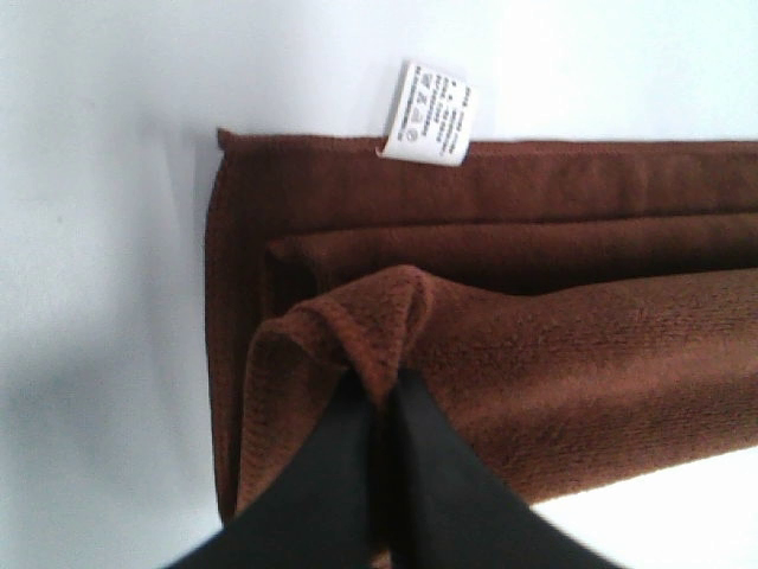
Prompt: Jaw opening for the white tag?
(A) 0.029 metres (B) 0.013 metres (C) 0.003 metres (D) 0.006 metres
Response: A

